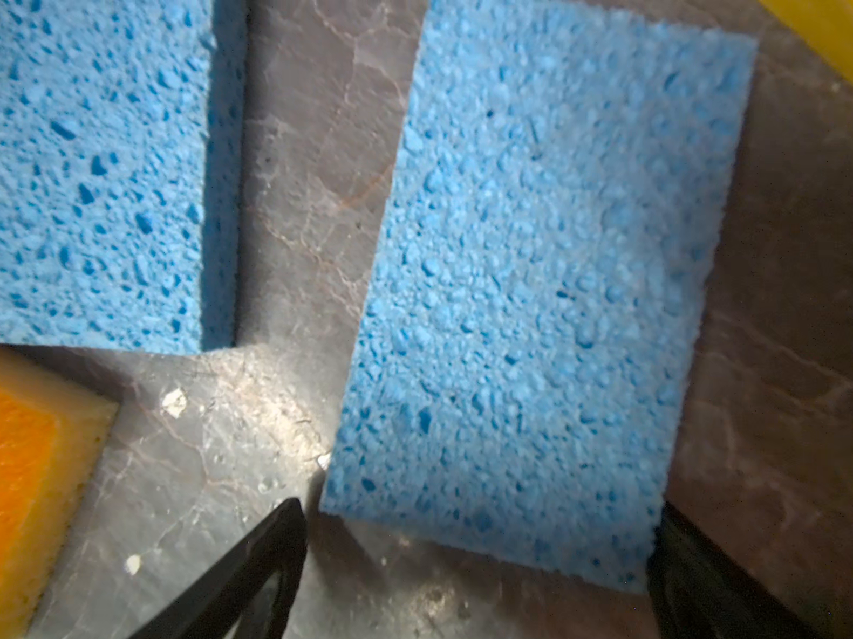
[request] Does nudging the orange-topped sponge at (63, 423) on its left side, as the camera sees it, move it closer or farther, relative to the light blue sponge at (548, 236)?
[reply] closer
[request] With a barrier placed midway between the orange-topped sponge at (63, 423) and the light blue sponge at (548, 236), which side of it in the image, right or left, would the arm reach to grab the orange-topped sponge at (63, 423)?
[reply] left
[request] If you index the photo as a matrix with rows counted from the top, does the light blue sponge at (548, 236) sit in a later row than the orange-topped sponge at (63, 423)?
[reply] no
